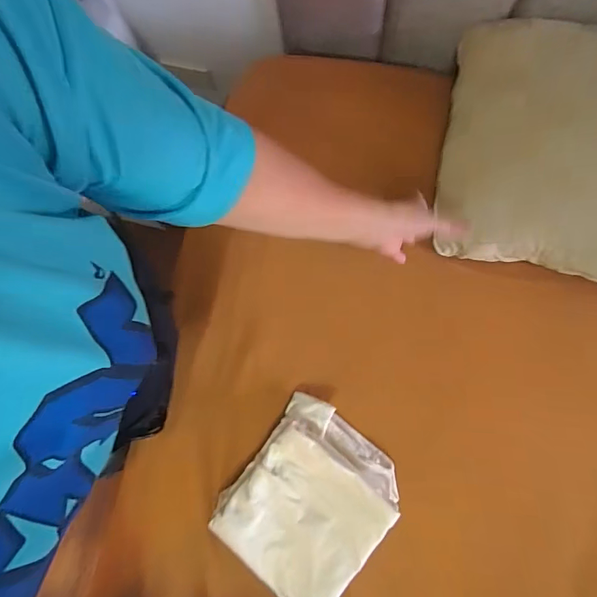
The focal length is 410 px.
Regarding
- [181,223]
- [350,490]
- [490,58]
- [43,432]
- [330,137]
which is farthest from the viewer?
[330,137]

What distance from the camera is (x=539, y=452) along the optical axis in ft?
2.230

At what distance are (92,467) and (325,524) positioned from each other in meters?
0.346

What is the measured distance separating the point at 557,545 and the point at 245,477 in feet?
1.539

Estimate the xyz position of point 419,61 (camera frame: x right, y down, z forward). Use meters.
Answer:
(0.218, -0.426, 0.699)

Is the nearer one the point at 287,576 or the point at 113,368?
the point at 113,368

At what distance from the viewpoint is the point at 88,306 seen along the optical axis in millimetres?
215

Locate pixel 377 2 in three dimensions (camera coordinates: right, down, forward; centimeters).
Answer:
(13.1, -48.4, 63.9)

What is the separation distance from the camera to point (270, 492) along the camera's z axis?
553mm

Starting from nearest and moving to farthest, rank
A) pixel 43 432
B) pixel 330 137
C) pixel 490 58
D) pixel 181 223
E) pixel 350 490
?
pixel 43 432 < pixel 181 223 < pixel 350 490 < pixel 490 58 < pixel 330 137

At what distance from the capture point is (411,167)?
70.5 centimetres

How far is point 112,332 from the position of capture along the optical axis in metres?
0.230

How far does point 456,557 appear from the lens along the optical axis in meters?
0.610

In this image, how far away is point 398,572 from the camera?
1.969 ft

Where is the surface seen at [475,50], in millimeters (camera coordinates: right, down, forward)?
(277, -386, 599)

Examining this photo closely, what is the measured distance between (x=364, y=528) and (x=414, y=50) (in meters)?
0.748

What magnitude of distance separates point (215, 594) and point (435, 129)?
0.770m

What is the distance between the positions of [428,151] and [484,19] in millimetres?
214

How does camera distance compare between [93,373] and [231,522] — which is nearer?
[93,373]

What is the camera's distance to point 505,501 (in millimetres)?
654

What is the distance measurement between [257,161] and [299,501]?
0.430 metres

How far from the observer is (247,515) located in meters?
0.535
